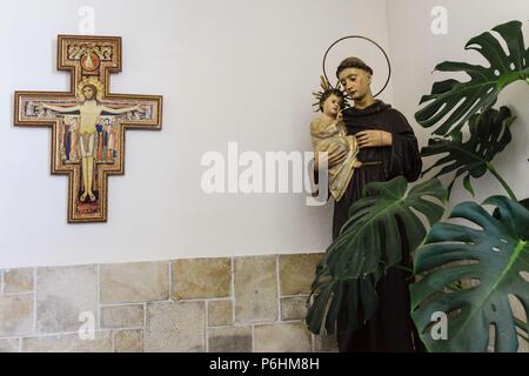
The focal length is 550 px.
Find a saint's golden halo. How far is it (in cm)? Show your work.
Location: (368, 41)
Edge pixels: (327, 49), (390, 68)
Apparent size = sqrt((390 - 327)^2 + (68 - 49)^2) = 66 px
True size ≈ 24.7 cm
Distance = focal length * true size / apparent size = 550 * 24.7 / 66 = 205.8 cm
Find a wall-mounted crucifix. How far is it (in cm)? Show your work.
Location: (87, 122)
Edge pixels: (87, 38), (87, 221)
Apparent size = 221 - 38 = 183 px
True size ≈ 64.0 cm
Distance = focal length * true size / apparent size = 550 * 64.0 / 183 = 192.3 cm
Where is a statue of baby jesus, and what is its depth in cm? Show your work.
Location: (334, 139)
Edge pixels: (322, 78), (341, 197)
Apparent size = sqrt((341 - 322)^2 + (197 - 78)^2) = 121 px
True size ≈ 39.6 cm
Distance = focal length * true size / apparent size = 550 * 39.6 / 121 = 180.0 cm
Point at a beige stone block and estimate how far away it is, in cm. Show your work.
Location: (68, 343)
Edge pixels: (22, 344), (111, 342)
Apparent size = sqrt((111 - 22)^2 + (344 - 342)^2) = 89 px
True size ≈ 29.3 cm
Distance = focal length * true size / apparent size = 550 * 29.3 / 89 = 181.1 cm
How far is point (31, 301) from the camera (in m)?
1.82
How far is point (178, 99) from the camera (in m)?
2.00
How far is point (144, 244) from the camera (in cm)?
192.3
